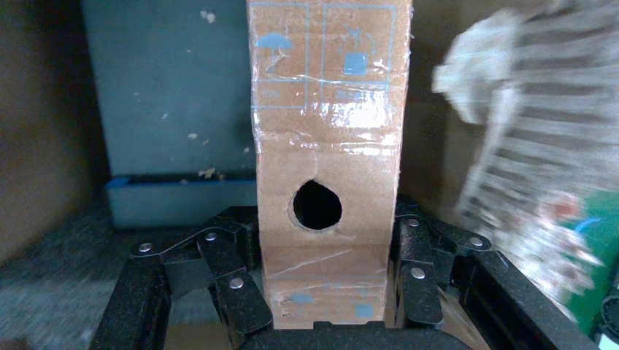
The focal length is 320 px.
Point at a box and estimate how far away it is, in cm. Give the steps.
Position in the image: (326, 157)
Opposite edges: (257, 164), (399, 164)
Apparent size = 399 - 257 = 142 px
True size ≈ 4.8 cm
Depth = focal length * true size / apparent size = 320 * 4.8 / 142 = 10.8 cm
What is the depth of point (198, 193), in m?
0.257
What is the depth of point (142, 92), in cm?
23.3
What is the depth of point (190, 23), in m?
0.222
